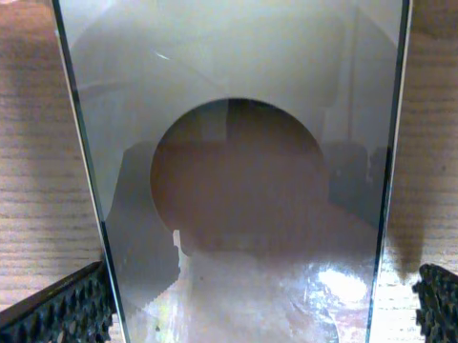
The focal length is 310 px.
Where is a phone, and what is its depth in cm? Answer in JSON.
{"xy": [237, 91], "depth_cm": 7.2}
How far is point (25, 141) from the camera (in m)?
0.083
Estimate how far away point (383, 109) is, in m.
0.073
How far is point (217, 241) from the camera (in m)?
0.085
